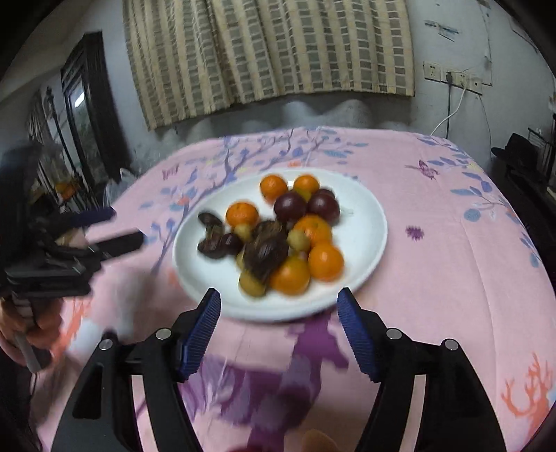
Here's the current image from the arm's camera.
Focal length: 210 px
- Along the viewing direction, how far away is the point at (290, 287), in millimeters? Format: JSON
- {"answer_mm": 181}
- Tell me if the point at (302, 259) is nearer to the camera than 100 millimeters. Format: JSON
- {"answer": false}
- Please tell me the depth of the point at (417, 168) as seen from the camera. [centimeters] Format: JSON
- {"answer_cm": 33.6}
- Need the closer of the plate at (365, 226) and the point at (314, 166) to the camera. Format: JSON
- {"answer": "plate at (365, 226)"}
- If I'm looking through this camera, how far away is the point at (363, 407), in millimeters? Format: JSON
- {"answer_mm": 113}
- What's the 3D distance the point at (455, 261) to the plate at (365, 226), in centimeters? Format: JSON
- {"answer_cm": 12.0}
